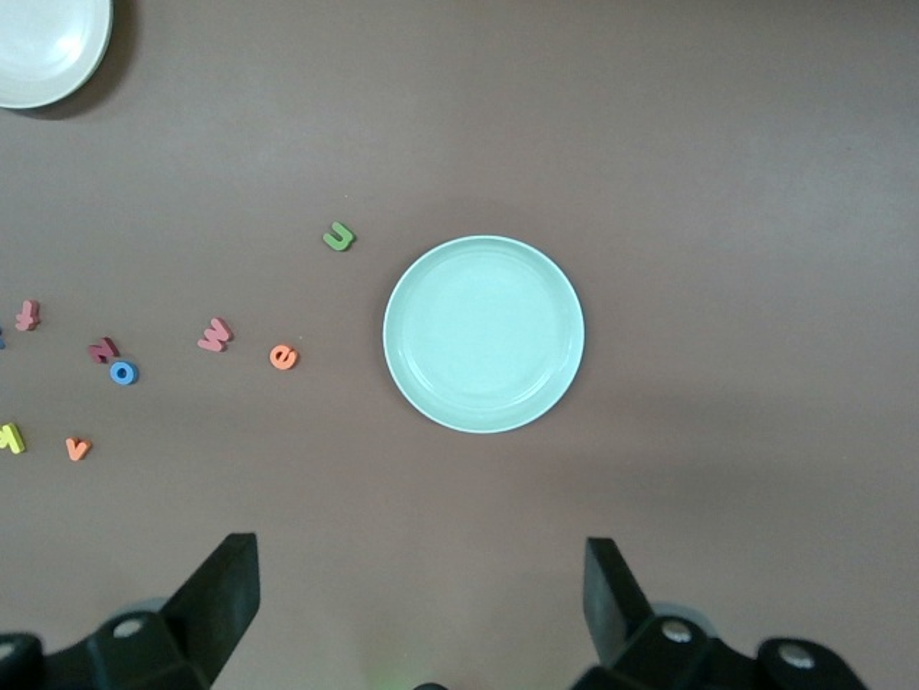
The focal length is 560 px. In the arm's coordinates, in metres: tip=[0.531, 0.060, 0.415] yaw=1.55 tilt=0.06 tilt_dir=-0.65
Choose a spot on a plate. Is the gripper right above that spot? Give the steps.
Plate: at (483, 324)
Where the gripper would land: (463, 338)
Error right in the image ≈ 0.020 m
Error up in the image ≈ 0.015 m
Image right, in the arm's axes = (cos(yaw), sin(yaw)) = (cos(1.55), sin(1.55)) = (0.021, 1.000)
Image up, in the arm's axes = (-sin(yaw), cos(yaw)) = (-1.000, 0.021)
Move = error right · image right + error up · image up = 0.020 · (0.021, 1.000) + 0.015 · (-1.000, 0.021) = (-0.015, 0.020) m
Goal = tip + move = (0.531, 0.060) + (-0.015, 0.020) = (0.516, 0.080) m
Distance to move = √((-0.015)² + 0.020²) = 0.025 m
Lined up (within 0.02 m)? 0.025 ≥ 0.02, so no
